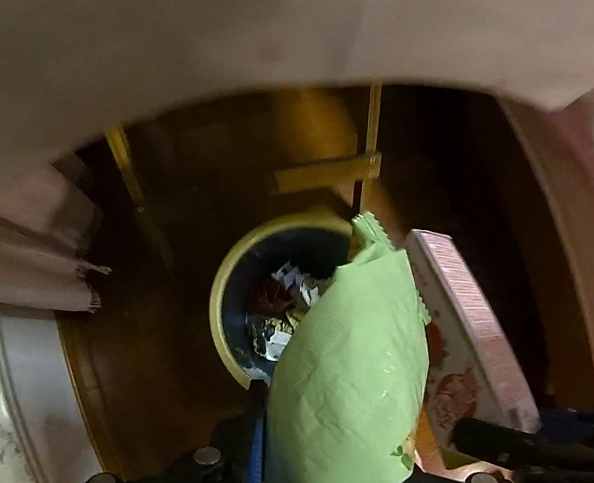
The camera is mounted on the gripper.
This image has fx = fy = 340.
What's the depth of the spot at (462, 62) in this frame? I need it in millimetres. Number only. 158
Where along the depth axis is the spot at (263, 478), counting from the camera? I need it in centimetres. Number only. 8.0
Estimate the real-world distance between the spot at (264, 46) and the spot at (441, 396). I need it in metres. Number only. 0.192
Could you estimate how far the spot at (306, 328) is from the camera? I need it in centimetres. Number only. 9.3
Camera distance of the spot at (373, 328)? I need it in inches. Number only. 3.5
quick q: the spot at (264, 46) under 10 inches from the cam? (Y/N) Y
